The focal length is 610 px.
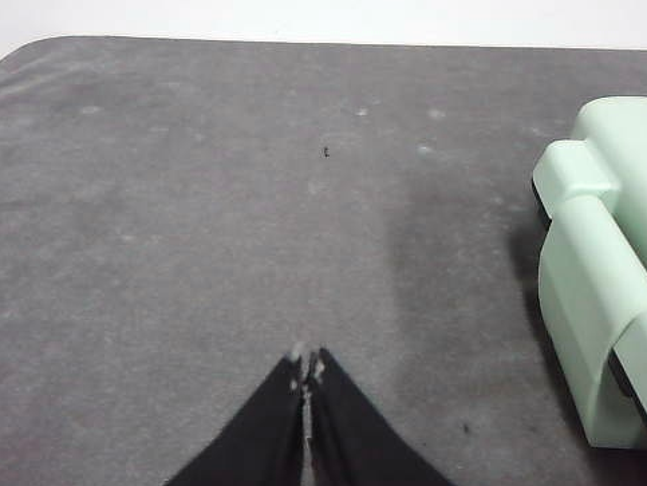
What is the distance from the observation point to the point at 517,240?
14.36 inches

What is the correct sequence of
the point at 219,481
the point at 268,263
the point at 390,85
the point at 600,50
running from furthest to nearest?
the point at 600,50
the point at 390,85
the point at 268,263
the point at 219,481

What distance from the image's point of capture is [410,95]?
0.55m

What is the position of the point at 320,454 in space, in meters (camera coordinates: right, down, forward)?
(0.000, 0.036, 0.105)

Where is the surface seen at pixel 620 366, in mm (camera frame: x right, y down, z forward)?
(99, 41, 207)

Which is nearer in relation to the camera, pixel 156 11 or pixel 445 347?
pixel 445 347

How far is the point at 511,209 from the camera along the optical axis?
39.3 centimetres

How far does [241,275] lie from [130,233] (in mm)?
81

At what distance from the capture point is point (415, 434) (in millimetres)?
251

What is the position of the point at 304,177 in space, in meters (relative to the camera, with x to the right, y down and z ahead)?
(-0.013, -0.046, 0.427)

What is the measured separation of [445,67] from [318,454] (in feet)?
1.85

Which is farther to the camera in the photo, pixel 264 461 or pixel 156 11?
pixel 156 11

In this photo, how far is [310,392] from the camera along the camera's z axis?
10.6 centimetres

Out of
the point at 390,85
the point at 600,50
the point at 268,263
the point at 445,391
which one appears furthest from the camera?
the point at 600,50

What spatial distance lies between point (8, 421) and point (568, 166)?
10.34 inches

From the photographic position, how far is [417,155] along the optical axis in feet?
1.49

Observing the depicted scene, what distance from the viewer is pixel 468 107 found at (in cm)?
53.0

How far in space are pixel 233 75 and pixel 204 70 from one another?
1.36 inches

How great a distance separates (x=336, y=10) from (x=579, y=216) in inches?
19.44

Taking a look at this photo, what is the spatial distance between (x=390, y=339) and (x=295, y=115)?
10.82 inches

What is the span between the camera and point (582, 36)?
679 mm

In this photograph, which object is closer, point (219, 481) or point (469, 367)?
point (219, 481)

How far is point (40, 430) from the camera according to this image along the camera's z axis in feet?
0.82
